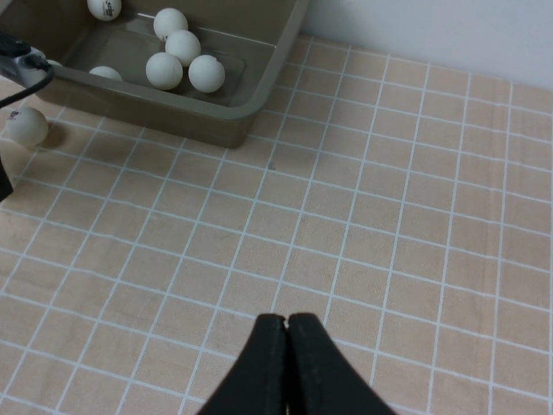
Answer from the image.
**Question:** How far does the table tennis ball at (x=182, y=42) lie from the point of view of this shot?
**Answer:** Approx. 58.6 cm

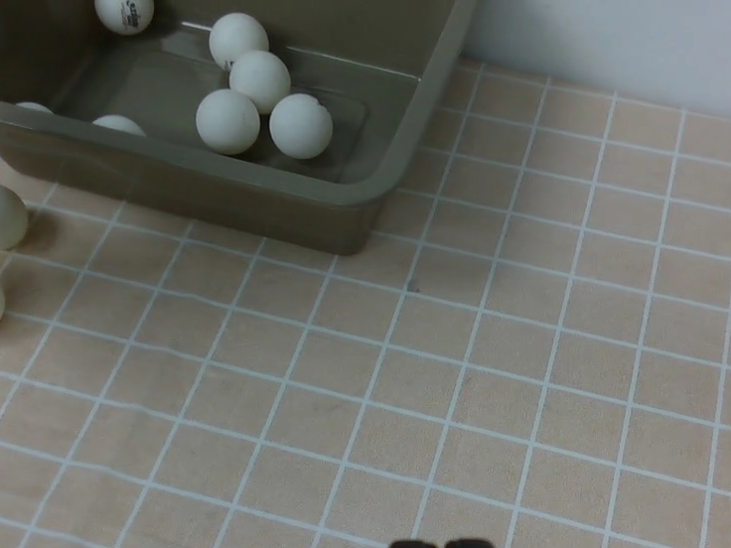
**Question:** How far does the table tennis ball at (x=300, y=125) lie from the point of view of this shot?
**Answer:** Approx. 56.7 cm

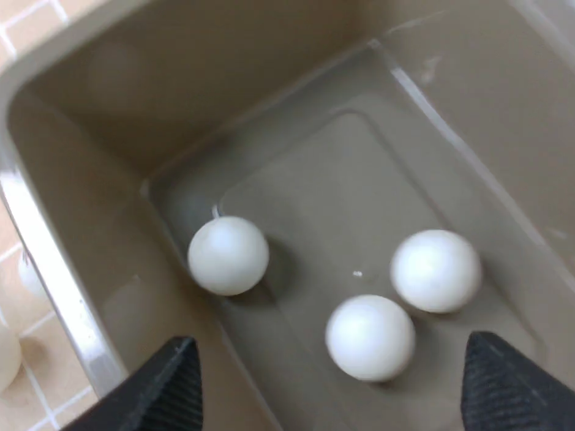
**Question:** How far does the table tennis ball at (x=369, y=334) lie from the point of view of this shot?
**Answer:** Approx. 25.4 cm

